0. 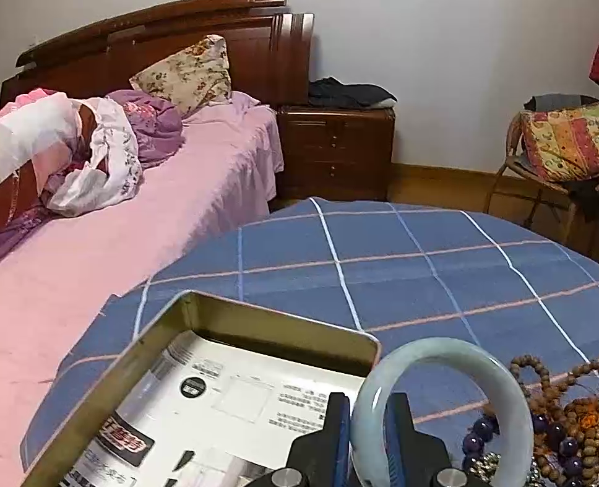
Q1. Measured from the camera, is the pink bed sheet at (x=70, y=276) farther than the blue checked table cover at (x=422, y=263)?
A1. yes

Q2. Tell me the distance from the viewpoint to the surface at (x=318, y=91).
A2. Depth: 5.9 feet.

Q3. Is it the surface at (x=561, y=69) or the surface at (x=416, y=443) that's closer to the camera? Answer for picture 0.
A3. The surface at (x=416, y=443) is nearer the lens.

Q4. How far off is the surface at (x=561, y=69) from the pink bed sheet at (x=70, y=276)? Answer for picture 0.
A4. About 8.0 feet.

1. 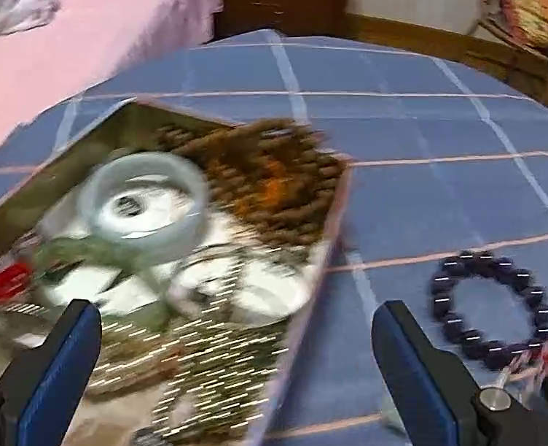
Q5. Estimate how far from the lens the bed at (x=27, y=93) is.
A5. Approximately 2.0 feet.

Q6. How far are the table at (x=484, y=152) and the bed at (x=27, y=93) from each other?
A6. They're about 2.1 feet apart.

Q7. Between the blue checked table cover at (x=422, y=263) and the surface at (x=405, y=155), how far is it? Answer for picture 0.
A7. I get 6.2 feet.

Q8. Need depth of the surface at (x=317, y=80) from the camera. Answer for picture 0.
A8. About 6.3 feet from the camera.

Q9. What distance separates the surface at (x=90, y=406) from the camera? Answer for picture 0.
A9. Somewhere near 0.6 feet.

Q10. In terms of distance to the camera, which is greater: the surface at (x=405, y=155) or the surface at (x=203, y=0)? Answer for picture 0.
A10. It would be the surface at (x=405, y=155).

